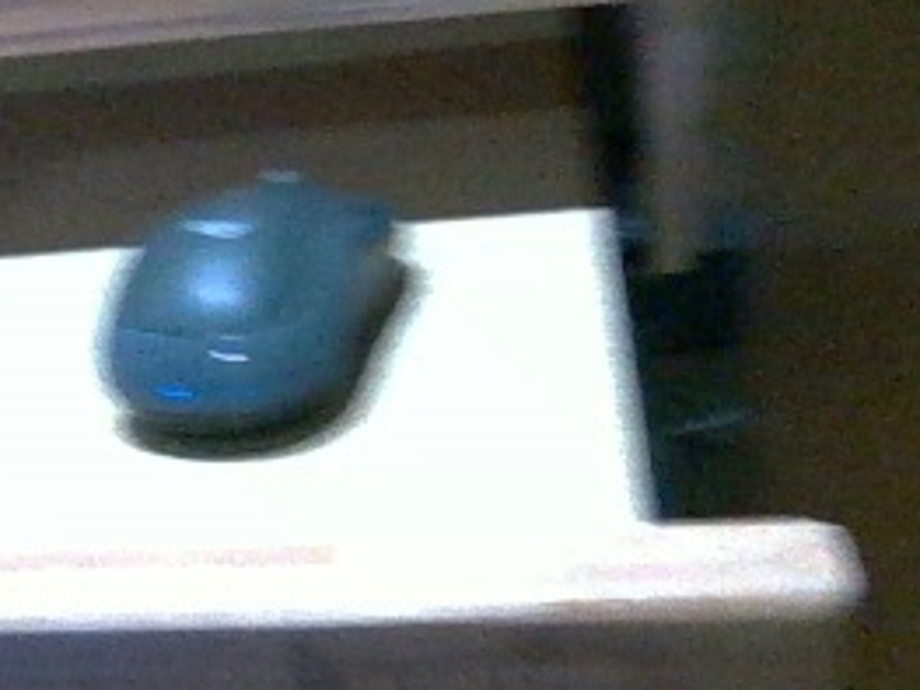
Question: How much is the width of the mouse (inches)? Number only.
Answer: 2.6

